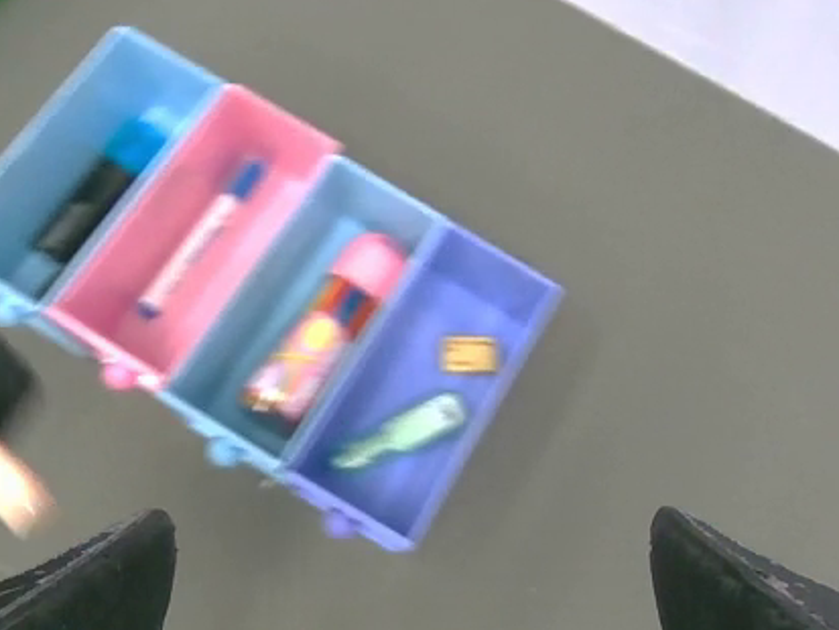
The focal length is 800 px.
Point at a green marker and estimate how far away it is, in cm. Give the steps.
Pixel: (419, 427)
Endpoints: (336, 468), (463, 404)
Apparent span = √((463 - 336)² + (468 - 404)²) = 142 px
True span ≈ 8.4 cm
Distance from the camera = focal length · true span / apparent span = 800 · 8.4 / 142 = 47.3 cm
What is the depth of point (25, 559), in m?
0.455
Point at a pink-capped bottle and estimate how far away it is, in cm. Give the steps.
Pixel: (364, 275)
Endpoints: (265, 414), (389, 238)
Apparent span = √((389 - 265)² + (414 - 238)²) = 215 px
True span ≈ 12.9 cm
Distance from the camera = focal length · true span / apparent span = 800 · 12.9 / 215 = 48.0 cm
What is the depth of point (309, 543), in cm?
47.1
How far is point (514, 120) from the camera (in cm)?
54.5
